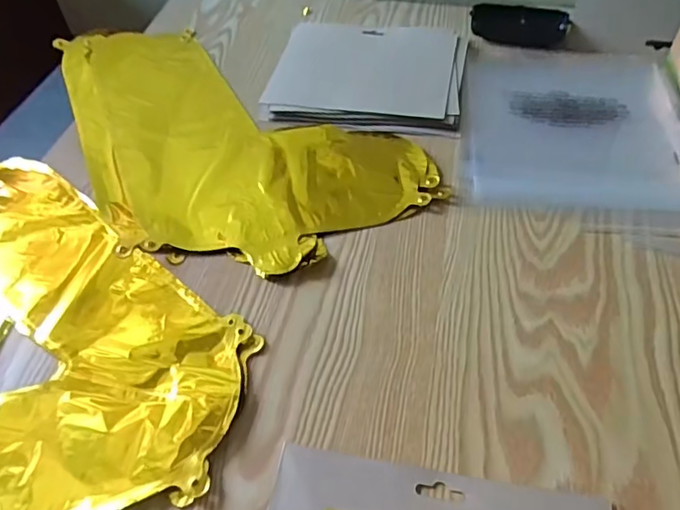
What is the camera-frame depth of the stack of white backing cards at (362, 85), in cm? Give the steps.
Edge pixels: (260, 95), (459, 107)
True size across the view ≈ 22.0 cm
Apparent size = sqrt((459 - 260)^2 + (107 - 95)^2) = 199 px
Focal length ≈ 550 px
Distance from the camera = focal length * true size / apparent size = 550 * 22.0 / 199 = 60.8 cm
